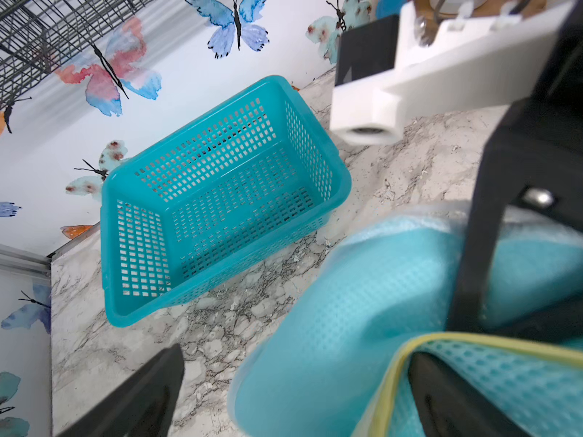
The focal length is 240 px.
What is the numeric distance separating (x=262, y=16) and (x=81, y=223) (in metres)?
0.545

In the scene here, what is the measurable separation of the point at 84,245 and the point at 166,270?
0.249 m

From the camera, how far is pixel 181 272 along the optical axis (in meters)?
0.429

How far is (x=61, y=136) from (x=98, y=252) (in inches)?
8.36

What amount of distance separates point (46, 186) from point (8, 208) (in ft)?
0.245

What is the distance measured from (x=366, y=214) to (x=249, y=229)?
0.643ft

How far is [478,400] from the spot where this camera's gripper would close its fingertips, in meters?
0.058

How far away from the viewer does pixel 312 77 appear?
1.791 feet

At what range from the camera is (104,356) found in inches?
16.17

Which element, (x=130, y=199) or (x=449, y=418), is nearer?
(x=449, y=418)

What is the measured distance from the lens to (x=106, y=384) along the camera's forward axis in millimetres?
390

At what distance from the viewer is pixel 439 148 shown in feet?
1.290

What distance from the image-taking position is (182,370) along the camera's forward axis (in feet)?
0.328

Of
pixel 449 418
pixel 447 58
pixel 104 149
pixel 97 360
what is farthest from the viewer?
pixel 104 149

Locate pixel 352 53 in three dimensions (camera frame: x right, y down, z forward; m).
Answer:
(0.030, -0.074, 0.120)

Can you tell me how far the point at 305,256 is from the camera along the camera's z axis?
0.384 metres

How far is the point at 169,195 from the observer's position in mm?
480

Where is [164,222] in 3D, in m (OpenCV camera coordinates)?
(-0.246, 0.009, 0.480)

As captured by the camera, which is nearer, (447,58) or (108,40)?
(447,58)

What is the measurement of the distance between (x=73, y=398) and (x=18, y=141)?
0.399m

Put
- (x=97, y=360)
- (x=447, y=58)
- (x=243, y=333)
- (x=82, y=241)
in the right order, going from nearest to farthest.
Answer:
(x=447, y=58) < (x=243, y=333) < (x=97, y=360) < (x=82, y=241)

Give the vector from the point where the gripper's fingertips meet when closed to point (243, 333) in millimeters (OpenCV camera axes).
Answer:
(-72, 109, 269)

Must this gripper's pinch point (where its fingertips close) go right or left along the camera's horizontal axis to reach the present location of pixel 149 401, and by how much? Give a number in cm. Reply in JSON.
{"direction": "left", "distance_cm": 4.8}

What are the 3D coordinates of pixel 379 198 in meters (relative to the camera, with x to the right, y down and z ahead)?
(0.141, -0.029, 0.389)

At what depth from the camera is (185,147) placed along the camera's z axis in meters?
0.433

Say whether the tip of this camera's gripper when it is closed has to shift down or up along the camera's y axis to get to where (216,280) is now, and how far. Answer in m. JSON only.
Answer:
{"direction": "down", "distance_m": 0.037}

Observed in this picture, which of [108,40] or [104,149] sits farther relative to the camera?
[104,149]
